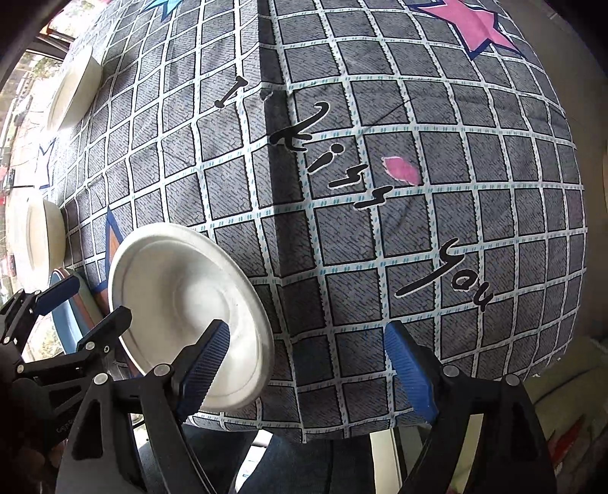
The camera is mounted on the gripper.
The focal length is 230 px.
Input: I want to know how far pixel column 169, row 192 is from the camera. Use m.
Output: It's roughly 0.204 metres from the lens.
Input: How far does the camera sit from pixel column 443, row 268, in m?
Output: It's 0.191 metres away.
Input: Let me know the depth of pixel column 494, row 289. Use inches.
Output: The depth is 7.3 inches.
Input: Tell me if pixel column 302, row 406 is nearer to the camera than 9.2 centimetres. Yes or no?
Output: no
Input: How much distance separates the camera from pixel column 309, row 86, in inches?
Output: Pixel column 309, row 86 sits about 6.8 inches away.
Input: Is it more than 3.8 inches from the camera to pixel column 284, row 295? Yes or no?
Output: yes
